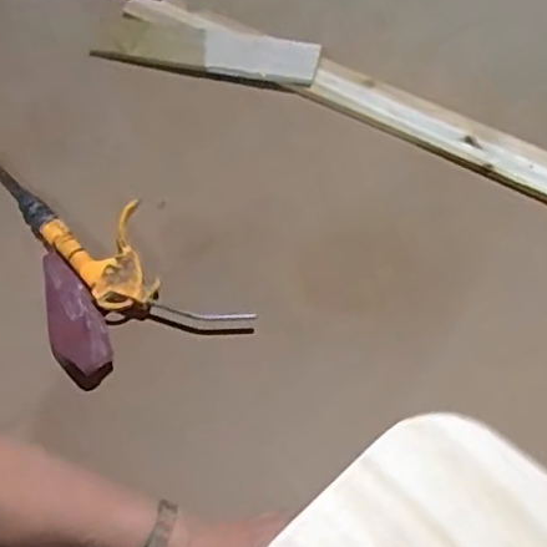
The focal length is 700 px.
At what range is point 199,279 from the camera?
2.240ft

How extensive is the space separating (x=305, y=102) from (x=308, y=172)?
10.6 cm

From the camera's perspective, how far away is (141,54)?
0.796m

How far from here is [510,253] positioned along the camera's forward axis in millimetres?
690

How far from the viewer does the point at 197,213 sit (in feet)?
2.329

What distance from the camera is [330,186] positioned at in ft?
2.338

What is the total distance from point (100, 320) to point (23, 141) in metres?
0.261

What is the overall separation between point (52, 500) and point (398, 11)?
0.689 metres

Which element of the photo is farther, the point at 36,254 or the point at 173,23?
the point at 173,23

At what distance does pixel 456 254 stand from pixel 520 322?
0.288 feet

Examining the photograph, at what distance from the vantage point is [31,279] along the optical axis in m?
0.654

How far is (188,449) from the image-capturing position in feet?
2.348

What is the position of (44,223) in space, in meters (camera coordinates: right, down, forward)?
(-0.224, -0.048, 0.674)

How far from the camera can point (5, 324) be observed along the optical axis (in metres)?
0.631

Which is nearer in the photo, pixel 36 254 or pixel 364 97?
pixel 36 254

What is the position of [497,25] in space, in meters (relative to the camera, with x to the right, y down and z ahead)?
(0.277, -0.305, 0.897)

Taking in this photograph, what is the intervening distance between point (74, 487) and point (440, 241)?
41.6 cm

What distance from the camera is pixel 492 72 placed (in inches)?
35.86

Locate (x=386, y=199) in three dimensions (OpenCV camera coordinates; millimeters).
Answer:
(111, -71, 699)

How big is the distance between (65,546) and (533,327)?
462 millimetres
